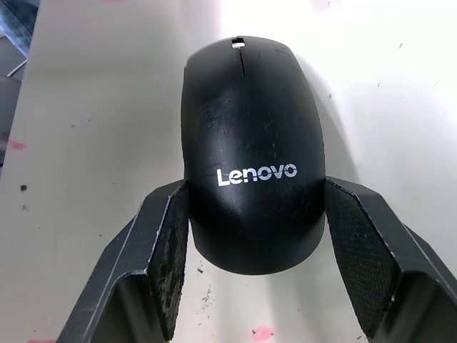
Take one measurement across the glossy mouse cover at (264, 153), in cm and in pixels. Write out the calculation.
True size ≈ 5.1 cm
Edge pixels: (184, 163), (323, 147)
Size in the image = sqrt((323 - 184)^2 + (163 - 147)^2) = 140 px
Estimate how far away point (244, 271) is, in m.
0.092
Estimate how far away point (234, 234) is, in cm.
8.8
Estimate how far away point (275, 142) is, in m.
0.092
